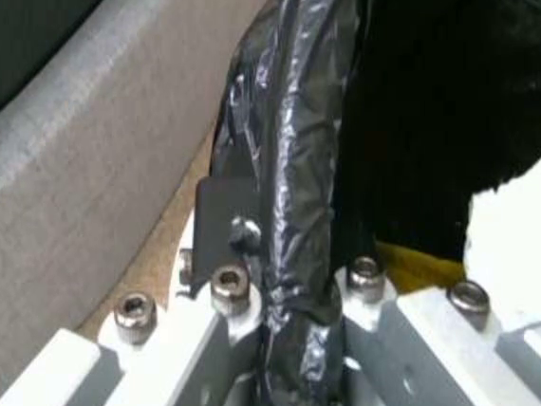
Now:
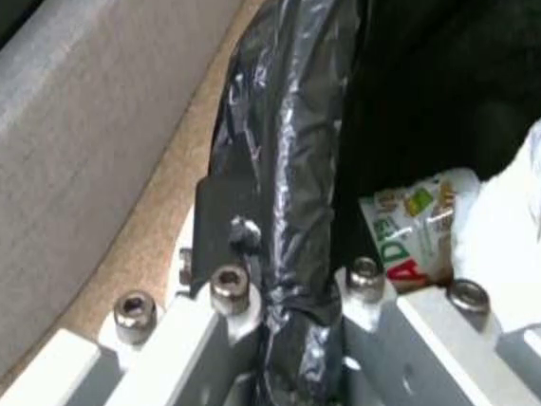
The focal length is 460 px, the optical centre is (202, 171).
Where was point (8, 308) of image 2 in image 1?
[45, 303]
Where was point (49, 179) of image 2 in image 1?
[89, 183]
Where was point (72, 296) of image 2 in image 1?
[103, 295]
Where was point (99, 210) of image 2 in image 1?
[131, 214]
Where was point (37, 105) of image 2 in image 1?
[82, 114]
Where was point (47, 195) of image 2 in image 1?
[87, 198]
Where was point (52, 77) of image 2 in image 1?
[97, 88]
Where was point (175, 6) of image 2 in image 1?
[207, 24]
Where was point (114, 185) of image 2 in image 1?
[146, 192]
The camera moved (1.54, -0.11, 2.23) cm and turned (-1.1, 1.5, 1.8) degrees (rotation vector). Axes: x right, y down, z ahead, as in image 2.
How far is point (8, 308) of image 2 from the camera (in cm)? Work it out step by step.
Match in image 1: (45, 303)
Lens distortion: small, but non-square pixels can throw off triangulation
Depth ≈ 38.1 cm
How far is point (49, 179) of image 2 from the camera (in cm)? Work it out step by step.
Match in image 1: (89, 183)
Lens distortion: small
Without the rotation = (89, 183) rotated by (1.1, -1.5, -1.8) degrees = (76, 178)
Parallax in x = 76 - 49 = 27 px
Pixels from centre = 76 - 202 = -126 px
Depth = (focal length · move right - pixels from centre · move ahead) / parallax = (460 · 1.54 - (-126) · 2.23) / 27 = (708.4 - (-280.98)) / 27 = 989.38 / 27 = 36.6 cm
